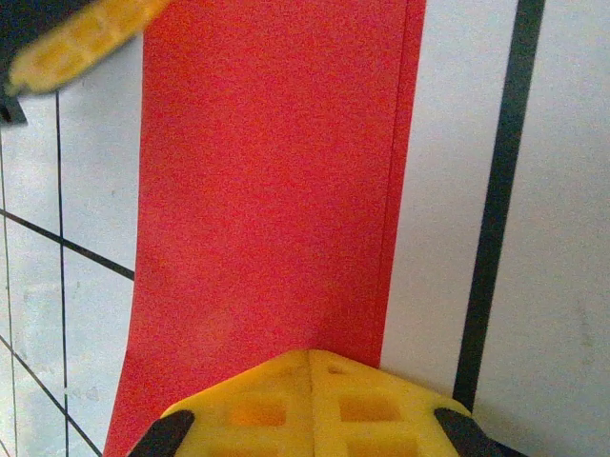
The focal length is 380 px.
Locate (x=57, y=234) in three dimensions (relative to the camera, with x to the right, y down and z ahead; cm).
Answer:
(-10.7, 0.1, 16.2)

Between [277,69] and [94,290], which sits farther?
[94,290]

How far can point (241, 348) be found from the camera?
9.9 centimetres

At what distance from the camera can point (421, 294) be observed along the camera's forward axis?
63mm

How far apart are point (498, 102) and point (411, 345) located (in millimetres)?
41

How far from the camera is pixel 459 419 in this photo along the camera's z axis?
2.33 inches

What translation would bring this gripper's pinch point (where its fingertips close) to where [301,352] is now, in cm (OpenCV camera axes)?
(-0.3, -0.7, -0.6)

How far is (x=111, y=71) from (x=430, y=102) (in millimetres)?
106

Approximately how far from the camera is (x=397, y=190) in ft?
0.215

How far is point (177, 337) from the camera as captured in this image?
11.7cm

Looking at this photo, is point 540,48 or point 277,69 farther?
point 277,69

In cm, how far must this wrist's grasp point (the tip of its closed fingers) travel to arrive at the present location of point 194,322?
3.9

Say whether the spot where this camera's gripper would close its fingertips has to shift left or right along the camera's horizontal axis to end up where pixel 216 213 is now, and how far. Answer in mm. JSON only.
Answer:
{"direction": "left", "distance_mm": 25}

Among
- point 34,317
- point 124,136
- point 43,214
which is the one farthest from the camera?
point 34,317

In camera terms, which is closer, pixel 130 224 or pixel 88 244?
pixel 130 224

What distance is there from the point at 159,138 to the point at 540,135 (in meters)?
0.097

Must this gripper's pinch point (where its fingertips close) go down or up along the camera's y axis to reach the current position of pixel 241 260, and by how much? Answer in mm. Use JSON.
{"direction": "up", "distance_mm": 27}

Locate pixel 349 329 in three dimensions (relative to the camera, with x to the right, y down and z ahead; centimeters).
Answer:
(0.9, 2.0, 7.7)

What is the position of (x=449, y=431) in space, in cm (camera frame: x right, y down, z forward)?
(2.2, 3.0, 5.6)

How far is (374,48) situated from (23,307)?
0.754 feet

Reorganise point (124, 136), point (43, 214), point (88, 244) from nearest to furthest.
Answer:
point (124, 136) < point (88, 244) < point (43, 214)

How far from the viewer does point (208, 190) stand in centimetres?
10.0

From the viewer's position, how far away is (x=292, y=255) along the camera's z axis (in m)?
0.085

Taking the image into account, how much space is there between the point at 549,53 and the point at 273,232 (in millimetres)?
60

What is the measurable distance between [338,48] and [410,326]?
0.175 feet

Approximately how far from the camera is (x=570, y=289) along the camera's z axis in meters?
0.050

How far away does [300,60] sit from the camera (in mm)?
78
